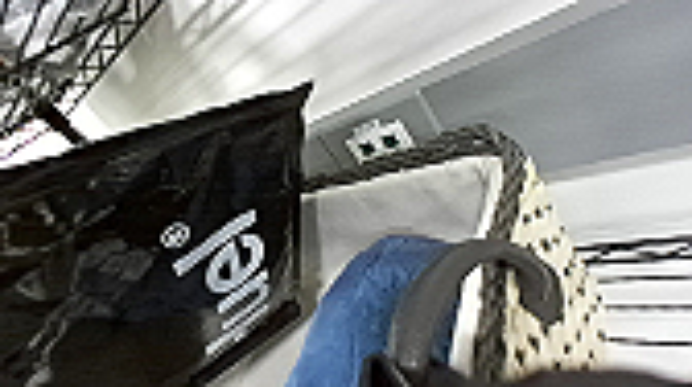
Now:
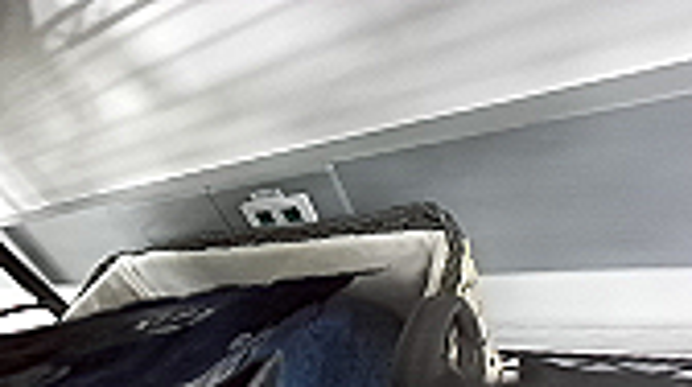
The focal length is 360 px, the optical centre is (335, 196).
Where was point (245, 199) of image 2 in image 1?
[349, 134]
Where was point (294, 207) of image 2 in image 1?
[392, 134]
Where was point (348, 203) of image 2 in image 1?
[436, 123]
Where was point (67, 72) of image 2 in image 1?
[201, 60]
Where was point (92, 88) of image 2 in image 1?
[221, 69]
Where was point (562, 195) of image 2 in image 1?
[637, 75]
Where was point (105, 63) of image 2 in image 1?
[228, 47]
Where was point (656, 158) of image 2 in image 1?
out of view
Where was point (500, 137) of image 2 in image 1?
[568, 32]
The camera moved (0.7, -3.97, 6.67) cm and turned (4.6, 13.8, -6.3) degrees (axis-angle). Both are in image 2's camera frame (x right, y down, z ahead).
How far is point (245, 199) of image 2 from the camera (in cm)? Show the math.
Same point in image 1: (349, 134)
Lens distortion: small
Without the rotation = (349, 134) rotated by (-4.6, -13.8, 6.3) degrees = (267, 160)
Shift in y = 160 - 199 = -39 px
Pixels from centre = 160 - 196 = -36 px
Depth = (focal length × move down - pixels from centre × move ahead) / shift = (360 × (-3.97) - (-36) × 6.67) / (-39) = (-1429.2 - (-240.12)) / (-39) = -1189.08 / (-39) = 30.5 cm
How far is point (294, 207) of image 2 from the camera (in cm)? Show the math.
Same point in image 1: (392, 134)
Lens distortion: small
Without the rotation = (392, 134) rotated by (-4.6, -13.8, 6.3) degrees = (309, 166)
Shift in y = 166 - 207 = -41 px
Pixels from centre = 166 - 196 = -30 px
Depth = (focal length × move down - pixels from centre × move ahead) / shift = (360 × (-3.97) - (-30) × 6.67) / (-41) = (-1429.2 - (-200.1)) / (-41) = -1229.1 / (-41) = 30.0 cm
